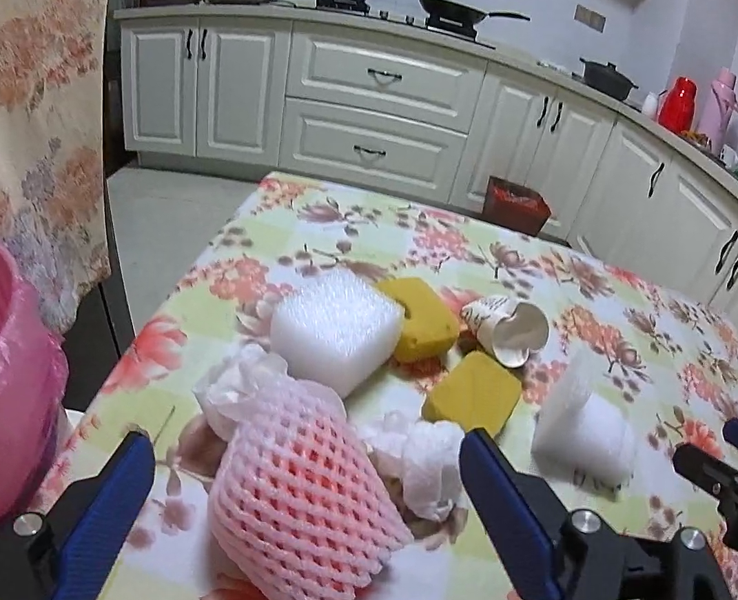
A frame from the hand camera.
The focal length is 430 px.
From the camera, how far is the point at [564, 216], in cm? 172.4 cm
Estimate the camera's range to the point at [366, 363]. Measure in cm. 26.2 cm
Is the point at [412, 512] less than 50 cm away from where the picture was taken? Yes
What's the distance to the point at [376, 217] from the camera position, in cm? 47.8 cm
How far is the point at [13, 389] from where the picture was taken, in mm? 148 mm
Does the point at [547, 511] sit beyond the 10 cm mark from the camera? No
